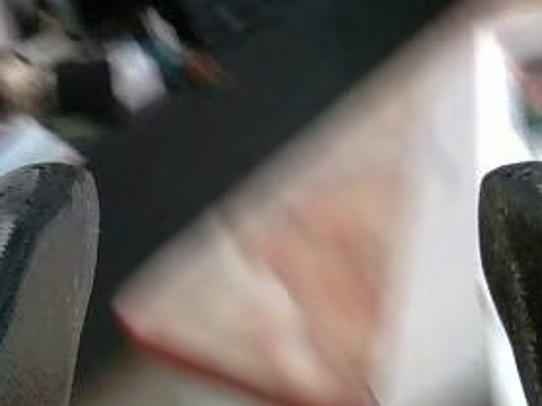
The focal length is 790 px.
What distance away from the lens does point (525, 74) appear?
422 millimetres

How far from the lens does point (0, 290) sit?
0.218 feet

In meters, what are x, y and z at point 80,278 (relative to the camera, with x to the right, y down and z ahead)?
(-0.023, 0.009, 0.093)

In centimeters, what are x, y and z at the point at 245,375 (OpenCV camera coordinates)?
(-1.1, 7.1, 33.5)

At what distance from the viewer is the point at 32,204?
7.8 cm

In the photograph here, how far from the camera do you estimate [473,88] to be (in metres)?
0.446

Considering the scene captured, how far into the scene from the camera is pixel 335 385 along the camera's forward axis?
1.017 ft

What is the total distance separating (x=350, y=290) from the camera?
1.186ft

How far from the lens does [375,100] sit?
0.537 meters

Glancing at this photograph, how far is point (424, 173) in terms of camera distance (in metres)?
0.414

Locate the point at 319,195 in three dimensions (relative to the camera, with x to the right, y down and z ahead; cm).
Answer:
(2.6, -0.5, 44.5)

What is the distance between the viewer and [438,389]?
276 millimetres

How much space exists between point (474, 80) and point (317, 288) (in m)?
0.168
